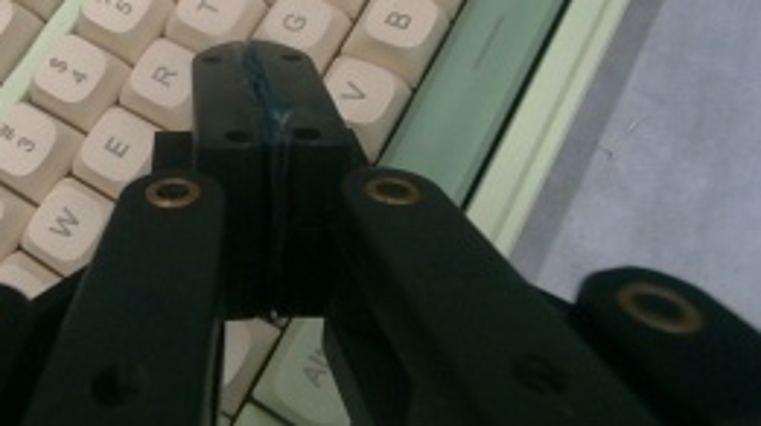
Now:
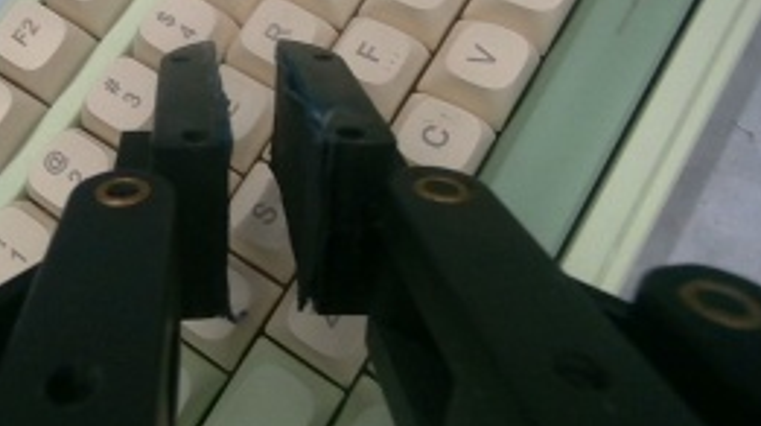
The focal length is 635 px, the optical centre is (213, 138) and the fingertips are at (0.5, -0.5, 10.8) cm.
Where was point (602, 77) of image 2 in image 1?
[462, 109]
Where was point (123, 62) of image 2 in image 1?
[19, 108]
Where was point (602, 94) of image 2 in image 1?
[462, 125]
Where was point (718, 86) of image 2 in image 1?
[571, 112]
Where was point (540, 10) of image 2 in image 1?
[406, 47]
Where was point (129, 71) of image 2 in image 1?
[24, 117]
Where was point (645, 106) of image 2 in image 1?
[507, 131]
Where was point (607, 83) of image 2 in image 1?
[467, 114]
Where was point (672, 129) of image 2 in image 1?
[529, 154]
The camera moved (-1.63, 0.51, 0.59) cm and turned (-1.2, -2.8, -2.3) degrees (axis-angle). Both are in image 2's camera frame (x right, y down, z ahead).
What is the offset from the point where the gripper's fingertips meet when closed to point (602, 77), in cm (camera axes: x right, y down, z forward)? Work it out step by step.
In image 1: (462, 109)
Lens distortion: small
With the camera's turn undone = (462, 109) rotated by (1.2, 2.8, 2.3) degrees = (500, 106)
Disparity in x = 500 - 602 = -102 px
Pixels from centre = 500 - 213 = 287 px
Depth = (focal length × move right - pixels from centre × move ahead) / disparity = (635 × (-1.63) - 287 × 0.59) / (-102) = (-1035.05 - 169.33) / (-102) = -1204.38 / (-102) = 11.8 cm
Right of the camera = (x - centre x) × depth / focal length = (602 - 213) × 11.8 / 635 = 7.2 cm
Down from the camera = (y - centre y) × depth / focal length = (77 - 138) × 11.8 / 635 = -1.1 cm
Offset = (right, down, depth) - fingertips = (7.2, -1.1, 11.8) - (0.5, -0.5, 10.8) = (6.7, -0.6, 1.0) cm
If I closed now, would that point be between the fingertips? no
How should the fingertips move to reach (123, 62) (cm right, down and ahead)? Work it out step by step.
In image 1: (19, 108)
Lens distortion: small
With the camera's turn undone = (19, 108) rotated by (1.2, 2.8, 2.3) degrees = (54, 88)
Disparity in x = 54 - 123 = -69 px
Pixels from centre = 54 - 213 = -159 px
Depth = (focal length × move right - pixels from centre × move ahead) / disparity = (635 × (-1.63) - (-159) × 0.59) / (-69) = (-1035.05 - (-93.81)) / (-69) = -941.24 / (-69) = 13.6 cm
Right of the camera = (x - centre x) × depth / focal length = (123 - 213) × 13.6 / 635 = -1.9 cm
Down from the camera = (y - centre y) × depth / focal length = (62 - 138) × 13.6 / 635 = -1.6 cm
Offset = (right, down, depth) - fingertips = (-1.9, -1.6, 13.6) - (0.5, -0.5, 10.8) = (-2.4, -1.1, 2.8) cm
If I closed now, would that point be between the fingertips? no
